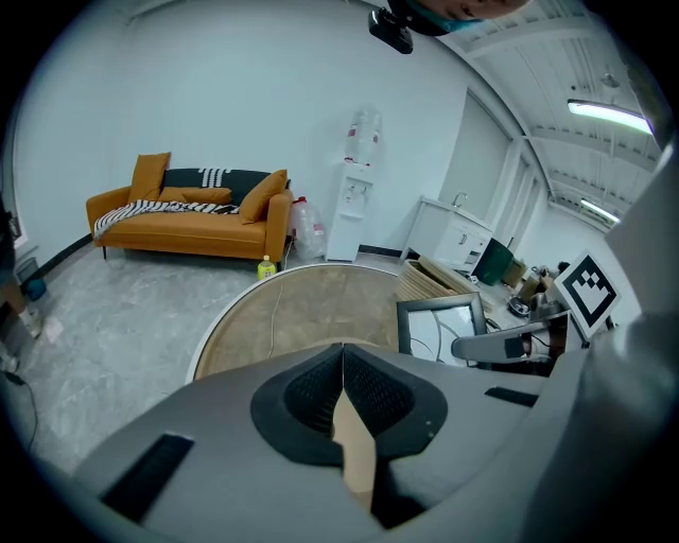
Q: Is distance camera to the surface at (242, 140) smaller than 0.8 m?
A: No.
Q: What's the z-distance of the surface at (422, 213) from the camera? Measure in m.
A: 1.73
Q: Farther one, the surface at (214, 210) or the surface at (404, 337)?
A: surface at (214, 210)
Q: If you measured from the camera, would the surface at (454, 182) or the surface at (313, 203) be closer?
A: surface at (313, 203)
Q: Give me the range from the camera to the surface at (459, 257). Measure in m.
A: 1.70
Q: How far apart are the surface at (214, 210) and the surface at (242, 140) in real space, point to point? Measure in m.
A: 0.74
